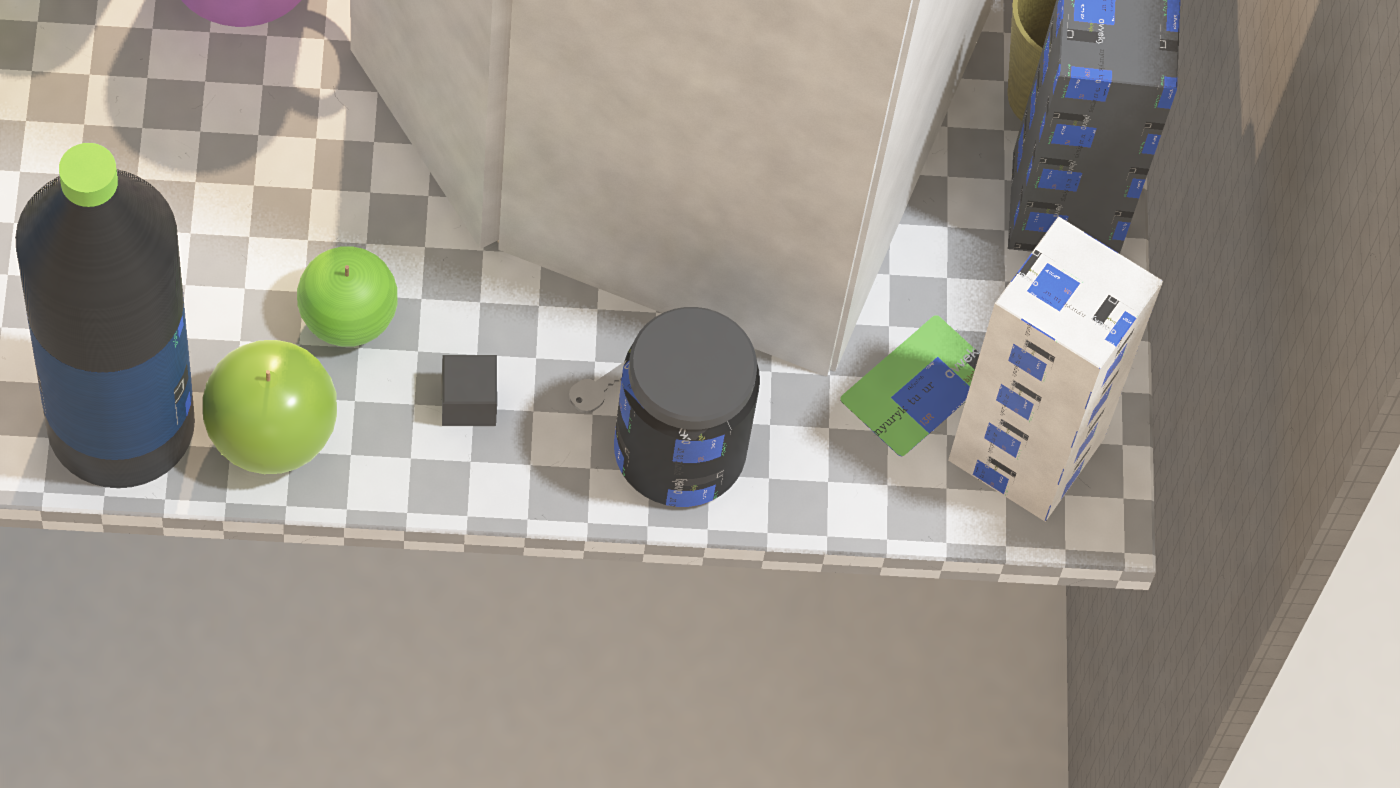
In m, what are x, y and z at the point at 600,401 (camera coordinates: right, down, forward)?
(-0.060, 0.005, 2.457)

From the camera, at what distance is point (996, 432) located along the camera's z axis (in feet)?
7.850

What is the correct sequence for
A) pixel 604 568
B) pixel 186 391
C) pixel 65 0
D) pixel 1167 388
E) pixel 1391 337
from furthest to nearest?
pixel 604 568 → pixel 1167 388 → pixel 65 0 → pixel 186 391 → pixel 1391 337

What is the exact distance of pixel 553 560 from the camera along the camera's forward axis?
333.5 cm

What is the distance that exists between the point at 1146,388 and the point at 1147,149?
167 millimetres

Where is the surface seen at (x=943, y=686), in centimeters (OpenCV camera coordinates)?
(19.8, 23.8, 331.1)

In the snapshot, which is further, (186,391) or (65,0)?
(65,0)

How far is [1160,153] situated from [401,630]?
2.460 feet

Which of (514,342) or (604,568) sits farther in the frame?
(604,568)

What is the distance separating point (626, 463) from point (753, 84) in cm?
29.7

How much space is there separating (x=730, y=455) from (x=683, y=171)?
0.174m

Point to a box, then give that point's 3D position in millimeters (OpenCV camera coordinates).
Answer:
[1053,367], at (199, -15, 2290)

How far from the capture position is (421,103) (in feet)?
8.079

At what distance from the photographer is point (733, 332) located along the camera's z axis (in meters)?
2.353

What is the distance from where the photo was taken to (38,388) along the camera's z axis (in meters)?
2.438

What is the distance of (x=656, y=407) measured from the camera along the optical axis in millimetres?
2330

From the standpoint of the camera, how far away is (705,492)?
7.921ft

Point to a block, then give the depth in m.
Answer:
[469,390], 2.421 m

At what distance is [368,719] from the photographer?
326.3 cm
